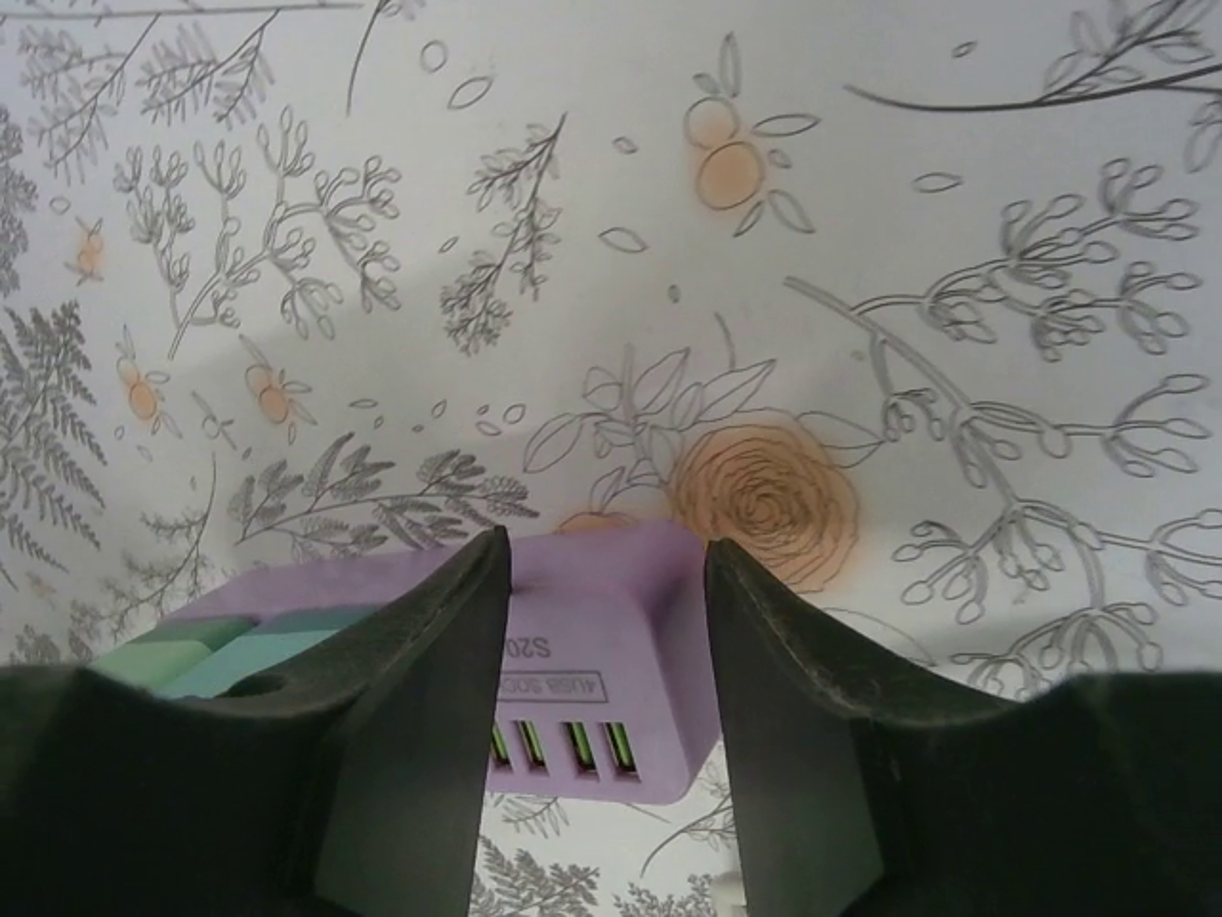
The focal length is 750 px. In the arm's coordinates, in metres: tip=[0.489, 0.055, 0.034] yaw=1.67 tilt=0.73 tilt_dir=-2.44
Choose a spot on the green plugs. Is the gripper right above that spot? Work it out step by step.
Green plugs: at (191, 660)
Where the gripper would land: (606, 552)
Offset right in the picture ≈ -0.099 m
Offset up in the picture ≈ -0.038 m
Picture right, in the arm's axes = (cos(yaw), sin(yaw)) = (cos(1.67), sin(1.67)) = (-0.099, 0.995)
Picture up, in the arm's axes = (-sin(yaw), cos(yaw)) = (-0.995, -0.099)
Move = offset right × picture right + offset up × picture up = -0.099 × (-0.099, 0.995) + (-0.038) × (-0.995, -0.099) = (0.048, -0.095) m
Goal = tip + move = (0.489, 0.055) + (0.048, -0.095) = (0.537, -0.040) m
Distance to move = √(0.048² + (-0.095)²) = 0.106 m
Lined up (within 0.02 m)? 0.106 ≥ 0.02, so no
